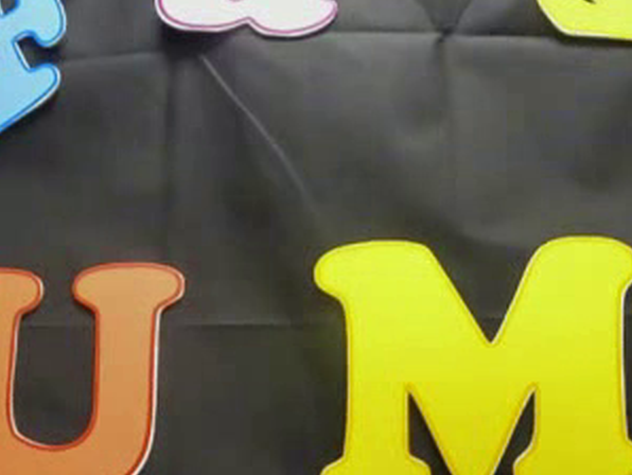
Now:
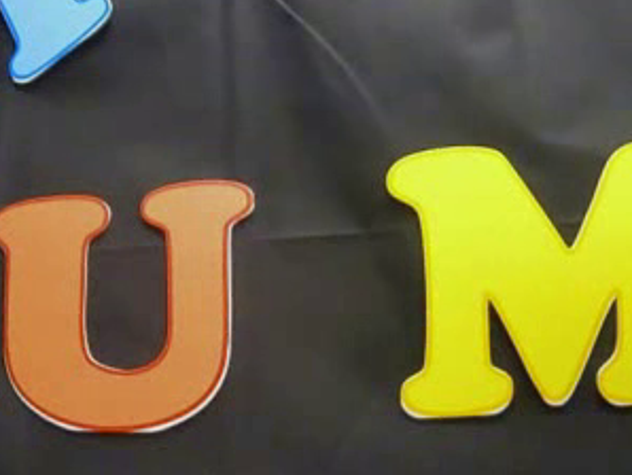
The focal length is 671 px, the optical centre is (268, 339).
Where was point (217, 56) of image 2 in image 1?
[158, 136]
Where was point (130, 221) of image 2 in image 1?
[61, 299]
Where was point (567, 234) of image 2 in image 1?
[488, 328]
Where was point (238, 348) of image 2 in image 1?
[161, 431]
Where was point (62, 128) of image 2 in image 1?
[1, 199]
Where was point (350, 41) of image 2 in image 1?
[289, 129]
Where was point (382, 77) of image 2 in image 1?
[317, 167]
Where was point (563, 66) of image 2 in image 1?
[494, 161]
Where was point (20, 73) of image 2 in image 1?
out of view
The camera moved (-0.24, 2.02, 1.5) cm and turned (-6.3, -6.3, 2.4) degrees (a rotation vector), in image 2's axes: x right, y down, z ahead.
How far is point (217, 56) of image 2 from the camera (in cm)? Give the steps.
Same point in image 1: (158, 136)
Lens distortion: too large to triangulate
Depth by eye ≈ 62.1 cm
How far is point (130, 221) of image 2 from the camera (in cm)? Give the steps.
Same point in image 1: (61, 299)
Lens distortion: too large to triangulate
Depth by eye ≈ 62.3 cm
